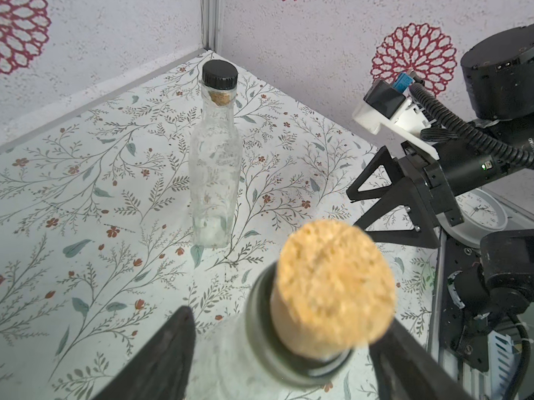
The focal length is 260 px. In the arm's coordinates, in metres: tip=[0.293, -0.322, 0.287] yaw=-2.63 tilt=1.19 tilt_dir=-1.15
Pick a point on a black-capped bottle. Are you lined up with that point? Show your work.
Black-capped bottle: at (214, 161)
Where the gripper would land if lowered straight down: (235, 379)
Error right in the picture ≈ -0.052 m
Error up in the picture ≈ 0.151 m
Picture right, in the arm's axes = (cos(yaw), sin(yaw)) = (cos(-2.63), sin(-2.63)) = (-0.872, -0.490)
Picture up, in the arm's axes = (-sin(yaw), cos(yaw)) = (0.490, -0.872)
Move = error right × picture right + error up × picture up = -0.052 × (-0.872, -0.490) + 0.151 × (0.490, -0.872) = (0.119, -0.106) m
New position = tip + move = (0.293, -0.322) + (0.119, -0.106) = (0.412, -0.428) m
Length of the move = √(0.119² + (-0.106)²) = 0.159 m
Lined up (within 0.02 m)? 0.159 ≥ 0.02, so no
